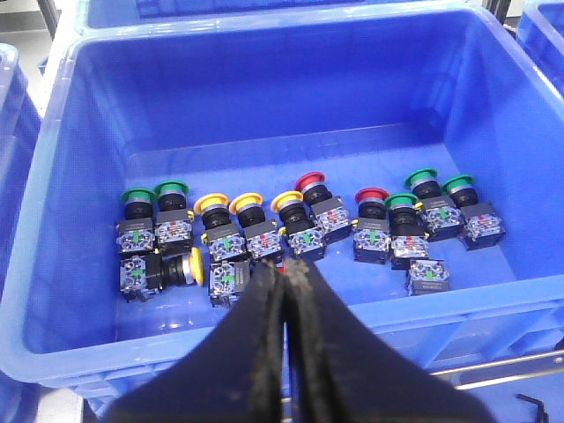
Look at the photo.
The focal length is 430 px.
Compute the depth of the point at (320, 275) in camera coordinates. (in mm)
The distance between the lens and the point at (320, 275) is 105 mm.

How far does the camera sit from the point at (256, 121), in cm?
The distance between the lens and the point at (256, 121) is 53.4 cm.

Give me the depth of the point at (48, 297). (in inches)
The distance between the lens and the point at (48, 297) is 11.4 in.

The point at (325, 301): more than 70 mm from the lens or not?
Yes.

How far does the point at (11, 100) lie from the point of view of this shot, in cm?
Along the camera's viewing axis, the point at (11, 100) is 39.3 cm out.

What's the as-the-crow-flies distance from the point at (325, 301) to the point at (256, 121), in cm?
The Euclidean distance from the point at (325, 301) to the point at (256, 121) measures 45.7 cm.

